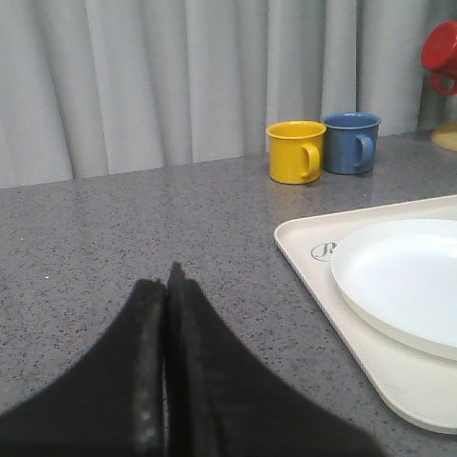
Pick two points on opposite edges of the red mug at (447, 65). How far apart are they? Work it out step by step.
Physical size ≈ 10.3 cm
Opposite edges: (447, 21), (447, 94)
Size in pixels = 94 - 21 = 73 px
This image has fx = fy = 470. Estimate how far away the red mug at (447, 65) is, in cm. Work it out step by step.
Distance from the camera = focal length * physical size / size in pixels = 470 * 10.3 / 73 = 66.3 cm
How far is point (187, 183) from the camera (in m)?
0.677
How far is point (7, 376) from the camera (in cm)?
35.4
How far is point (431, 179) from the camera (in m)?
0.604
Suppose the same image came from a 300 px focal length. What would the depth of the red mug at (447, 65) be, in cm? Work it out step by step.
Distance from the camera = focal length * physical size / size in pixels = 300 * 10.3 / 73 = 42.3 cm
